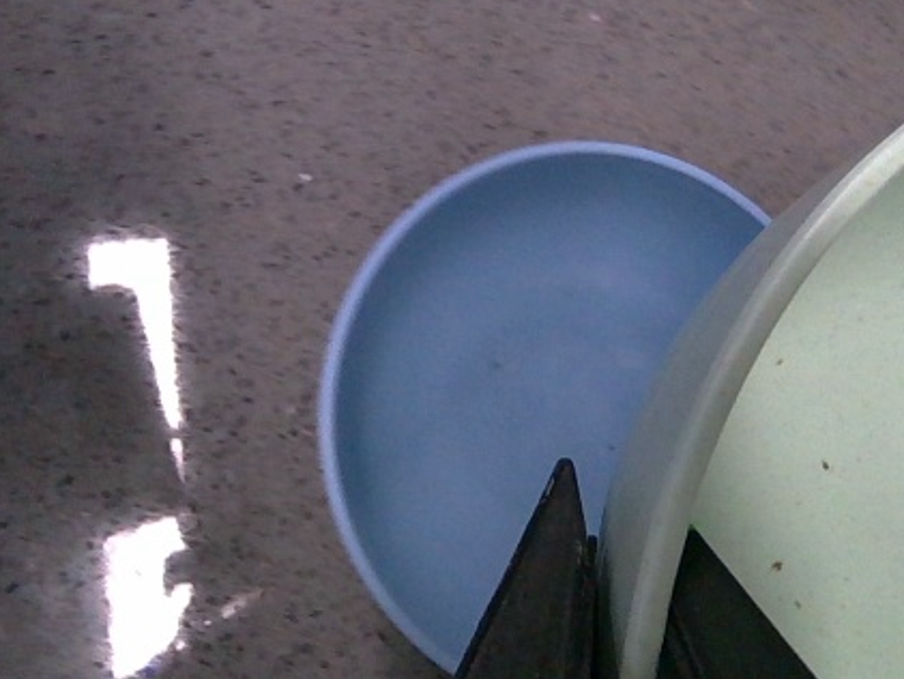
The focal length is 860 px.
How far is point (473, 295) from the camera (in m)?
0.218
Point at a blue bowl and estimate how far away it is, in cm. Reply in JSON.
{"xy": [512, 316], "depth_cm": 22.5}
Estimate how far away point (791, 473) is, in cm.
12.7
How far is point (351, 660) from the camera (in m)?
0.217
